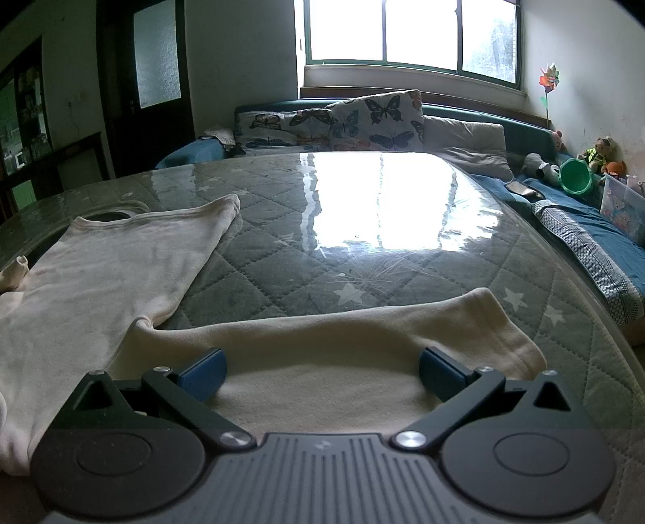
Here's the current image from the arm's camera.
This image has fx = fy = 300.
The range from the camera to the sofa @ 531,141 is 1596 millimeters.
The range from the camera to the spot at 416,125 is 1580 millimeters.
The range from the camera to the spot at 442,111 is 1636 millimeters.
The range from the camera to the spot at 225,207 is 298 millimeters.
